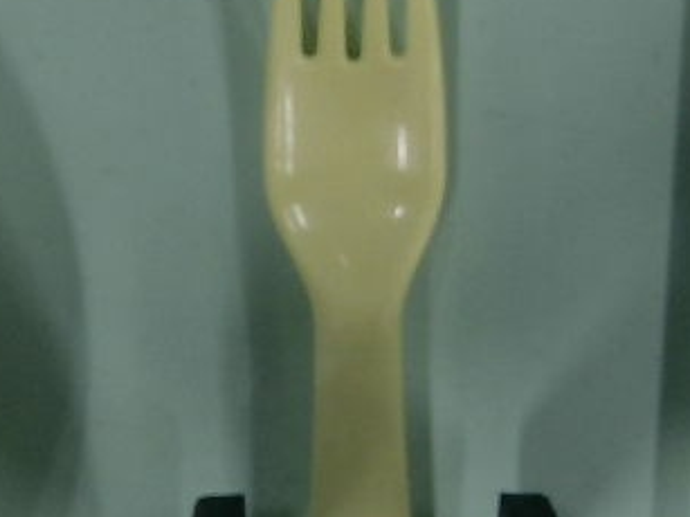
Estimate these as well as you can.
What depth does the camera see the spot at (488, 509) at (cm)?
Around 16.7 cm

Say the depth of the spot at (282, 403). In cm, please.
Around 16.1 cm

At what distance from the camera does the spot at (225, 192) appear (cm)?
Around 15.2 cm

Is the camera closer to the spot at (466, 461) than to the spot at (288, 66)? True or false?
False

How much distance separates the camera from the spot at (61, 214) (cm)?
Around 15.2 cm

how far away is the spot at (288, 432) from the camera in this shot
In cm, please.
Around 16.3 cm

